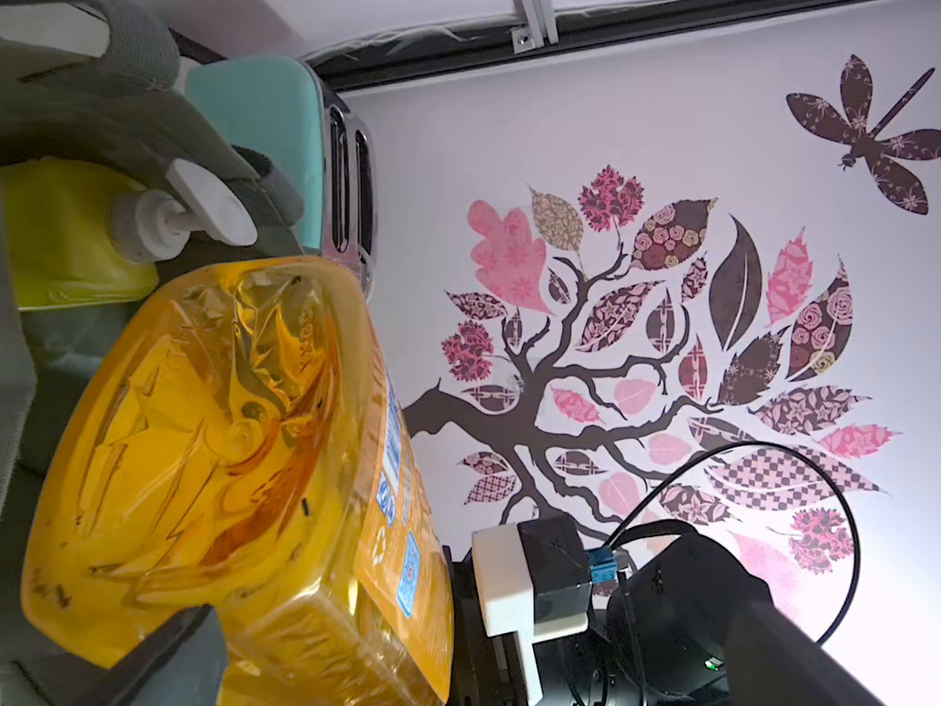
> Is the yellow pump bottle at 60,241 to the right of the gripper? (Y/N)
N
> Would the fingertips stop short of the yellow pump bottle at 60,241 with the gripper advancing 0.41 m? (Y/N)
N
